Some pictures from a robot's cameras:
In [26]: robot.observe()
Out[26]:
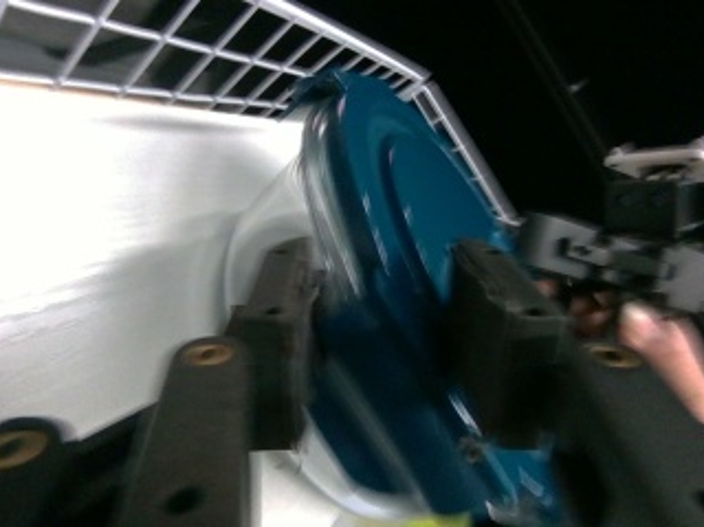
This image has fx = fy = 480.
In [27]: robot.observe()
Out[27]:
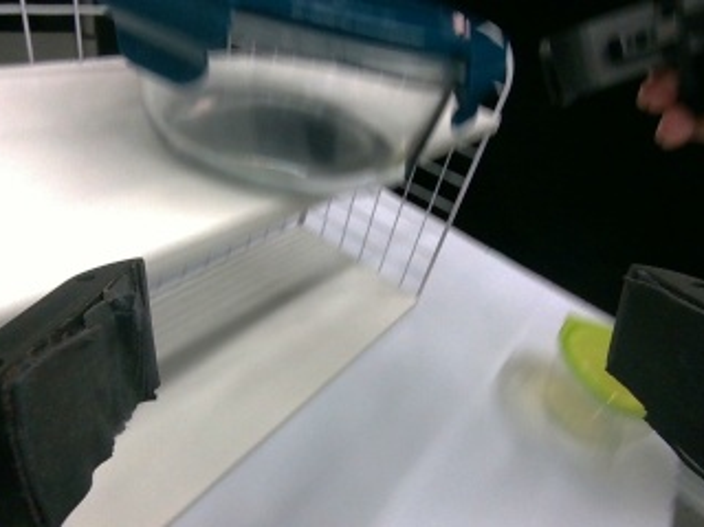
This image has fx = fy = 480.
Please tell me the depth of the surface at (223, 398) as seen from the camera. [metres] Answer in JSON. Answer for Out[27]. {"result_m": 0.320}
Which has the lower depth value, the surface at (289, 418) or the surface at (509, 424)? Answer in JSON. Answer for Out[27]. {"result": "surface at (289, 418)"}
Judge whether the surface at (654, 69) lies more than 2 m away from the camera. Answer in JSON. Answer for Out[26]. {"result": false}
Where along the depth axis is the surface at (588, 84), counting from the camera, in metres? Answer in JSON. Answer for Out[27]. {"result_m": 0.179}
